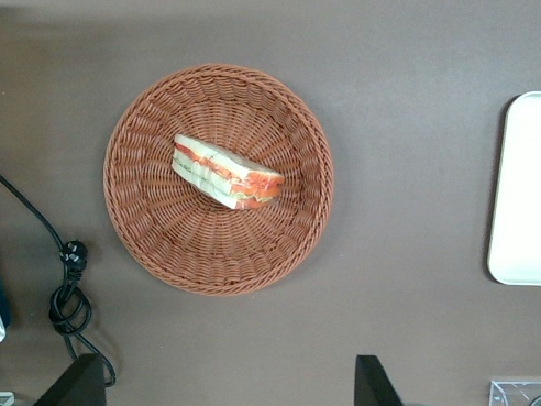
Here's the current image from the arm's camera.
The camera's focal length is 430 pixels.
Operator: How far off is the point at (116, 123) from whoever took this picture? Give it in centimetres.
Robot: I'd say 58.8 cm.
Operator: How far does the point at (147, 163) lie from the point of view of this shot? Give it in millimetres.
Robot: Close to 581 mm.
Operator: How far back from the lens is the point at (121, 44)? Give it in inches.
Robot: Approximately 22.7 in.
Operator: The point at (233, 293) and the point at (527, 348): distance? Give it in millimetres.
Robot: Around 442 mm.
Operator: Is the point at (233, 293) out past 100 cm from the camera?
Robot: No.
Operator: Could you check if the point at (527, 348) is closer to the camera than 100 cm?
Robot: Yes.
